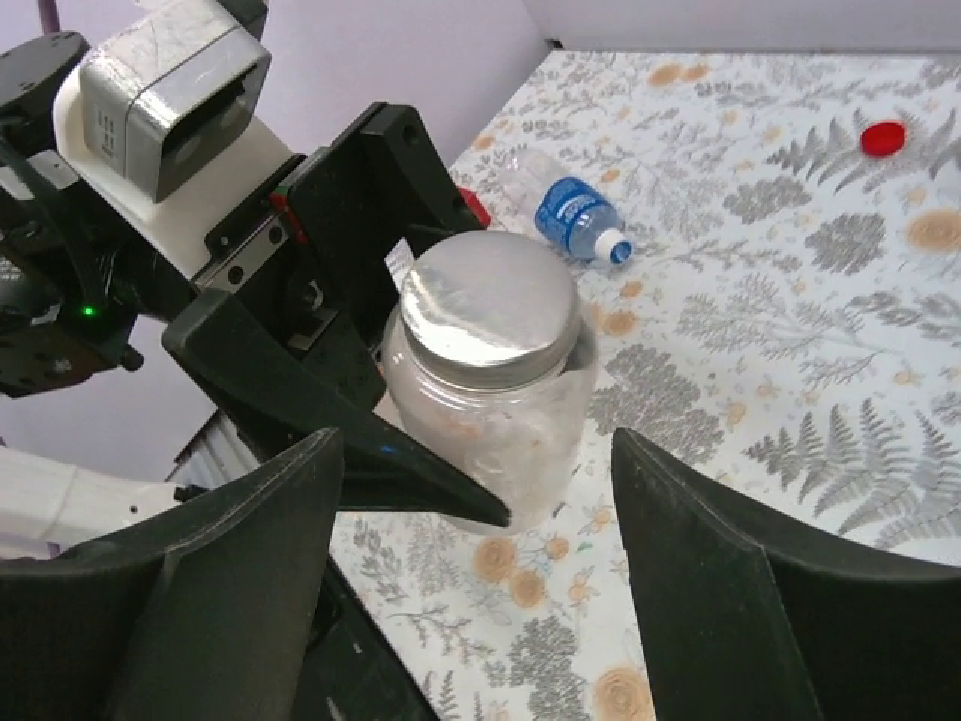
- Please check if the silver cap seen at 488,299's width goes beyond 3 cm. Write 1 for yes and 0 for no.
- 1
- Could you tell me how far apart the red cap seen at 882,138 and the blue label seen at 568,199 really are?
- 27.0 cm
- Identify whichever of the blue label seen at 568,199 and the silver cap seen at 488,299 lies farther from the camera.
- The blue label
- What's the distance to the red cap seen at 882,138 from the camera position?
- 49.3 cm
